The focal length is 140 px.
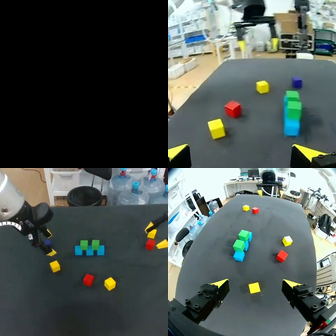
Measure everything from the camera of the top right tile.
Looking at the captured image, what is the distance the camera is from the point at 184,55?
396.6 cm

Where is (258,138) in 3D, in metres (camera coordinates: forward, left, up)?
(0.293, -0.015, -0.120)

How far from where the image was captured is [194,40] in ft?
13.847

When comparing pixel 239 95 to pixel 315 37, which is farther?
pixel 315 37

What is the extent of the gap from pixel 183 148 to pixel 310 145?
0.260 meters

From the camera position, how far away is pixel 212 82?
22.72 inches

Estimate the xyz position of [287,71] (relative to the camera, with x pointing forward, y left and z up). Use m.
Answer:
(0.634, -0.164, 0.058)

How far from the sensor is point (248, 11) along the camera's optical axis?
1.217 ft

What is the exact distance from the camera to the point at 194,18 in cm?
403.5

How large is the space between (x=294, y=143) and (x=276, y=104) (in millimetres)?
152

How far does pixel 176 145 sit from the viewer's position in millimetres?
273

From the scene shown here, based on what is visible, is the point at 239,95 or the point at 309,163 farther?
the point at 239,95

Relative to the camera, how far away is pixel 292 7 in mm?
3771

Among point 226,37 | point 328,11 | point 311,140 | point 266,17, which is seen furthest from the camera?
point 328,11

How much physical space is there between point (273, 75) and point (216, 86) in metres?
0.244

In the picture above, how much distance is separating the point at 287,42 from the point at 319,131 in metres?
3.624

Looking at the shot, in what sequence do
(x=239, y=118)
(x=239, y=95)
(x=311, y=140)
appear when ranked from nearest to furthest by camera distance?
(x=311, y=140) < (x=239, y=118) < (x=239, y=95)

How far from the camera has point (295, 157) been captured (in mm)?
92

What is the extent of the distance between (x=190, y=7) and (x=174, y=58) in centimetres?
200.7

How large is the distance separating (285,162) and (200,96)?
1.203 feet

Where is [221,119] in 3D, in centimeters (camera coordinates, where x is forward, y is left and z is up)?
(36.1, 8.1, -9.4)

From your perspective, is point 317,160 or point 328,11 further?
point 328,11

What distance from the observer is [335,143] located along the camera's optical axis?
0.251m
